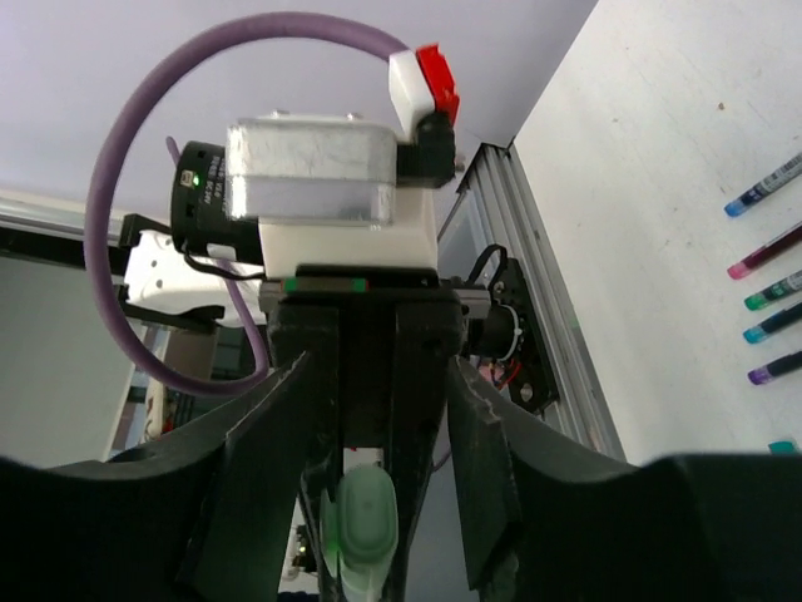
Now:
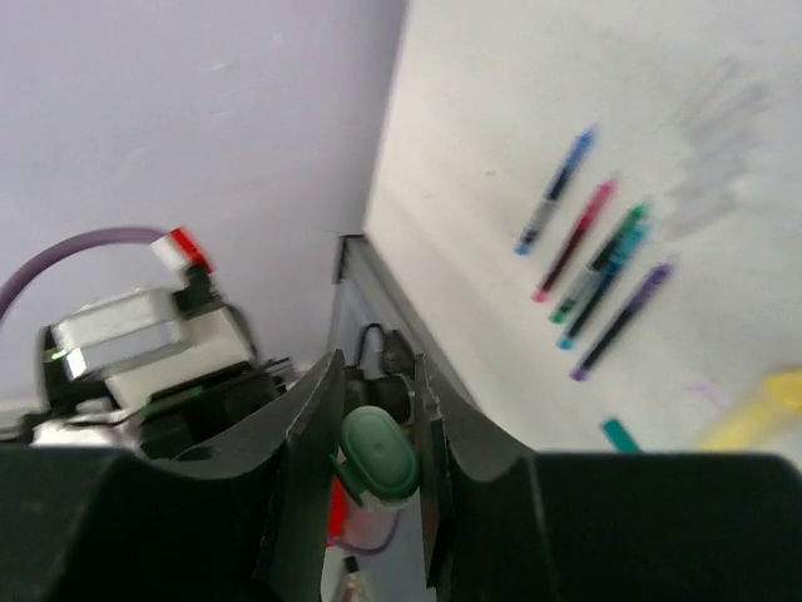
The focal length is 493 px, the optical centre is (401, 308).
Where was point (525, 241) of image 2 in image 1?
[746, 201]
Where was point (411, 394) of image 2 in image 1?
[518, 332]
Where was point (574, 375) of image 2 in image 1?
[755, 375]
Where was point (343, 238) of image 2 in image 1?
[482, 146]
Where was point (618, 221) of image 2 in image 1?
out of view
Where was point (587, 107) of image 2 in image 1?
out of view
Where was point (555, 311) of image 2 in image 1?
[757, 295]
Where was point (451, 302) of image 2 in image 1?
[602, 248]
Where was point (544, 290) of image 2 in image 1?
[750, 266]
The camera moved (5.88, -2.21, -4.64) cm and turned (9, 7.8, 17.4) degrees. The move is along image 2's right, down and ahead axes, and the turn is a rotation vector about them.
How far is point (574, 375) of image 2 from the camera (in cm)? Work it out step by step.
In image 1: (755, 375)
Lens distortion: small
Without the rotation = (755, 375) rotated by (-9, -7.8, -17.4) degrees = (682, 352)
Parallax in x = 682 - 574 = 108 px
Pixels from centre = 682 - 401 = 281 px
Depth = (focal length * move right - pixels from centre * move ahead) / parallax = (493 * 5.88 - 281 * (-4.64)) / 108 = (2898.84 - (-1303.84)) / 108 = 4202.68 / 108 = 38.9 cm
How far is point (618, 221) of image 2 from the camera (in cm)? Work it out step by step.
In image 1: out of view, so can't triangulate
Depth by eye ≈ 33.8 cm
